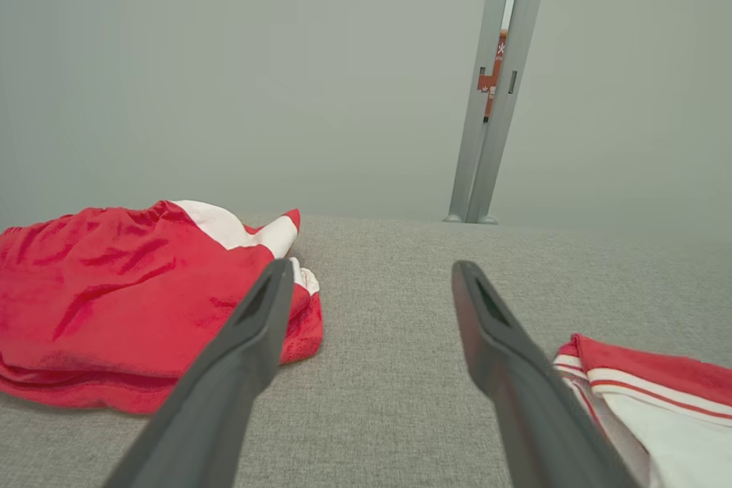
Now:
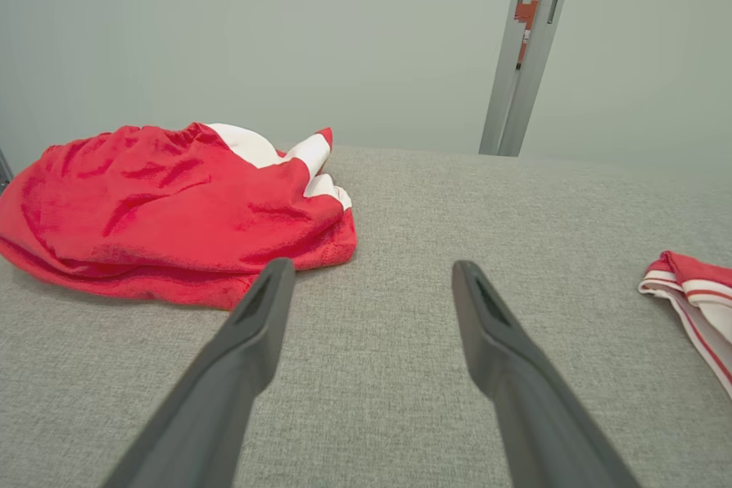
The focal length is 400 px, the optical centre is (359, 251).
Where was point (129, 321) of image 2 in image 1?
[79, 433]
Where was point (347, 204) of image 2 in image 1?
[314, 288]
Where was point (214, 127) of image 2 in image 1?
[181, 204]
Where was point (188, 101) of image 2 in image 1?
[160, 164]
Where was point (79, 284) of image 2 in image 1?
[26, 392]
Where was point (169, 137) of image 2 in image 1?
[133, 217]
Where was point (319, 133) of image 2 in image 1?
[286, 215]
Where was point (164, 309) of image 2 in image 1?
[117, 418]
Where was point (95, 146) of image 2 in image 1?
[55, 229]
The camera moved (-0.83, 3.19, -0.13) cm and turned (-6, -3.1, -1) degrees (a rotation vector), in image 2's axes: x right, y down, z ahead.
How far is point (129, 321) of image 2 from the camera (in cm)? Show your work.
Same point in image 1: (79, 433)
Lens distortion: too large to triangulate
Depth ~ 22.2 cm
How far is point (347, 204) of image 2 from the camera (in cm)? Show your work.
Same point in image 1: (314, 288)
Lens distortion: small
With the camera's turn undone = (314, 288) rotated by (6, 3.1, 1) degrees = (336, 245)
Shift in y = 245 - 204 = 41 px
Pixels from centre = 245 - 251 = -6 px
Depth = (focal length * move down - pixels from centre * move ahead) / shift = (400 * 3.19 - (-6) * (-0.13)) / 41 = (1276 - 0.78) / 41 = 1275.22 / 41 = 31.1 cm
